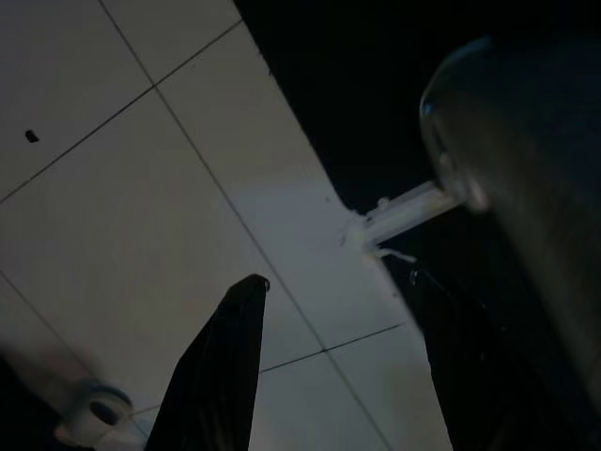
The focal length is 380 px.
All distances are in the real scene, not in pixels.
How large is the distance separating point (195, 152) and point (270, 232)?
172 mm

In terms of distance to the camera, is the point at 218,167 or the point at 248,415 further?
the point at 218,167

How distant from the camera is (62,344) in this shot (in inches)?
32.40

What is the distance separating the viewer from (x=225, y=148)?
0.58 meters

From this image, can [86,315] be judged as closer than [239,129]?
No

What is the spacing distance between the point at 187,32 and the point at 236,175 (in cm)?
20.9

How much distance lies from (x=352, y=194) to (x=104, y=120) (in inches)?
15.95

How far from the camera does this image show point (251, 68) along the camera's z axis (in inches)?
20.85

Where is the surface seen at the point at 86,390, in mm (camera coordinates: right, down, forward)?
(-493, 377, 865)

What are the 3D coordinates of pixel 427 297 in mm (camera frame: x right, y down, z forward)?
(32, 19, 99)

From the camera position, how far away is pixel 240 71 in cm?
53.4

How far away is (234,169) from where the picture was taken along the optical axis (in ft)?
1.95

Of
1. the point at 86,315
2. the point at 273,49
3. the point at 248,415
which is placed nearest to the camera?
the point at 248,415

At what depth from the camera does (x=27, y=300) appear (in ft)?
2.63

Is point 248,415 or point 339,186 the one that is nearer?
point 248,415

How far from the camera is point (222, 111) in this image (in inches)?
22.07

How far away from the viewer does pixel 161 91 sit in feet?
1.86

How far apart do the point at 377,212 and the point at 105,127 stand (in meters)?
0.45

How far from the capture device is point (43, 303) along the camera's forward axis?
0.80 metres

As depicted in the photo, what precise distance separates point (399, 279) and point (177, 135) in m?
0.42

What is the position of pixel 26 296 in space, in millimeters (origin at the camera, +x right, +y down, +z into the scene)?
(-581, 151, 799)

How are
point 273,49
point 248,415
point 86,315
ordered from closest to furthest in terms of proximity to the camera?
point 248,415, point 273,49, point 86,315

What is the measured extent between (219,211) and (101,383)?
0.54 metres
